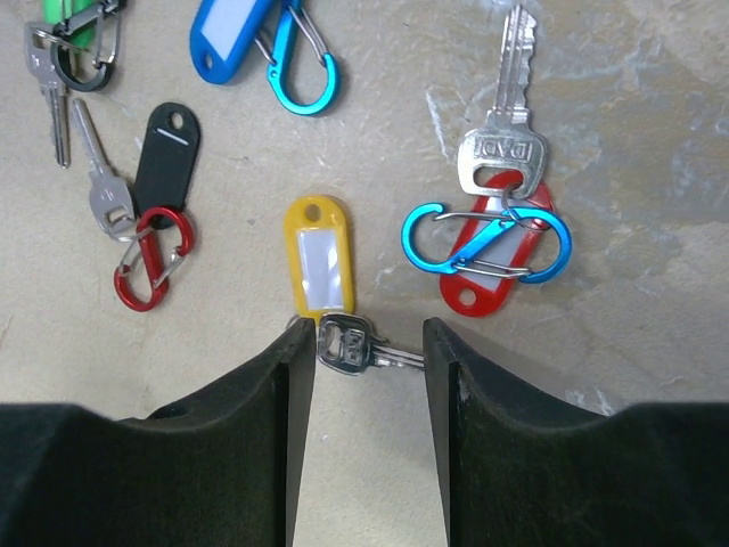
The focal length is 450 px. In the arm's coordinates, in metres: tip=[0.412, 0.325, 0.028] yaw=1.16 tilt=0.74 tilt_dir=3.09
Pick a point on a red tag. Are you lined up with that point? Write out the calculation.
Red tag: pixel (478, 299)
Where the gripper would land if lowered straight down: (378, 317)
Gap right in the image ≈ 0.035 m
Gap up in the image ≈ 0.010 m
Image right, in the arm's axes = (cos(yaw), sin(yaw)) = (cos(1.16), sin(1.16)) = (0.399, 0.917)
Image up, in the arm's axes = (-sin(yaw), cos(yaw)) = (-0.917, 0.399)
Move = gap right × image right + gap up × image up = 0.035 × (0.399, 0.917) + 0.010 × (-0.917, 0.399) = (0.005, 0.036) m
Target = tip + move = (0.412, 0.325) + (0.005, 0.036) = (0.417, 0.361) m
Distance to move = √(0.005² + 0.036²) = 0.036 m
Lined up (within 0.02 m)? 0.036 ≥ 0.02, so no
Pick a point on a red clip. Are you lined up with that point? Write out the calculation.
Red clip: pixel (149, 262)
Where the gripper would land if lowered straight down: (378, 317)
Gap right in the image ≈ -0.092 m
Gap up in the image ≈ 0.017 m
Image right, in the arm's axes = (cos(yaw), sin(yaw)) = (cos(1.16), sin(1.16)) = (0.399, 0.917)
Image up, in the arm's axes = (-sin(yaw), cos(yaw)) = (-0.917, 0.399)
Move = gap right × image right + gap up × image up = -0.092 × (0.399, 0.917) + 0.017 × (-0.917, 0.399) = (-0.052, -0.078) m
Target = tip + move = (0.412, 0.325) + (-0.052, -0.078) = (0.360, 0.247) m
Distance to move = √((-0.052)² + (-0.078)²) = 0.094 m
Lined up (within 0.02 m)? 0.094 ≥ 0.02, so no
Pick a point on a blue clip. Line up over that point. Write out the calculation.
Blue clip: pixel (484, 242)
Where the gripper would land if lowered straight down: (378, 317)
Gap right in the image ≈ 0.036 m
Gap up in the image ≈ 0.029 m
Image right, in the arm's axes = (cos(yaw), sin(yaw)) = (cos(1.16), sin(1.16)) = (0.399, 0.917)
Image up, in the arm's axes = (-sin(yaw), cos(yaw)) = (-0.917, 0.399)
Move = gap right × image right + gap up × image up = 0.036 × (0.399, 0.917) + 0.029 × (-0.917, 0.399) = (-0.012, 0.045) m
Target = tip + move = (0.412, 0.325) + (-0.012, 0.045) = (0.400, 0.370) m
Distance to move = √((-0.012)² + 0.045²) = 0.047 m
Lined up already (within 0.02 m)? 0.047 ≥ 0.02, so no
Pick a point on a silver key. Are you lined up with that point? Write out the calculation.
Silver key: pixel (344, 345)
Where the gripper would land if lowered straight down: (378, 317)
Gap right in the image ≈ -0.011 m
Gap up in the image ≈ -0.011 m
Image right, in the arm's axes = (cos(yaw), sin(yaw)) = (cos(1.16), sin(1.16)) = (0.399, 0.917)
Image up, in the arm's axes = (-sin(yaw), cos(yaw)) = (-0.917, 0.399)
Move = gap right × image right + gap up × image up = -0.011 × (0.399, 0.917) + (-0.011) × (-0.917, 0.399) = (0.006, -0.014) m
Target = tip + move = (0.412, 0.325) + (0.006, -0.014) = (0.418, 0.311) m
Distance to move = √(0.006² + (-0.014)²) = 0.015 m
Lined up (within 0.02 m)? 0.015 < 0.02, so yes
